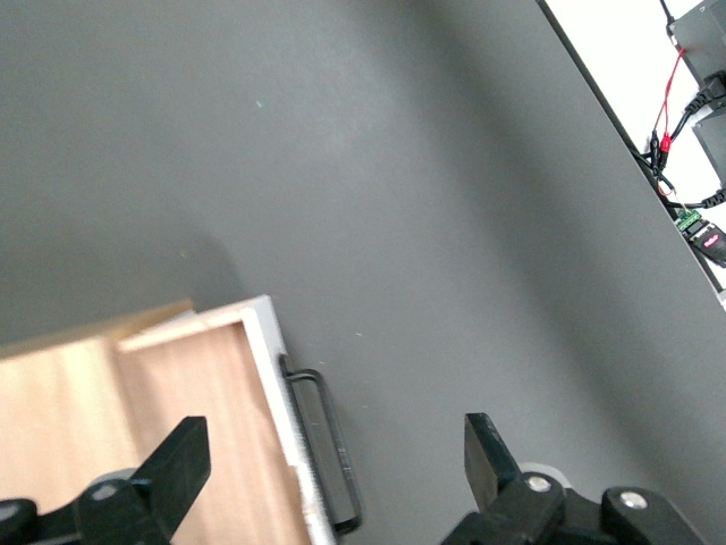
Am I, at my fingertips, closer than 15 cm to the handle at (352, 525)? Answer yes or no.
No

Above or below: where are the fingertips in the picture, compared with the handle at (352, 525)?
Above

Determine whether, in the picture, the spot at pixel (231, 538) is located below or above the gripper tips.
Below

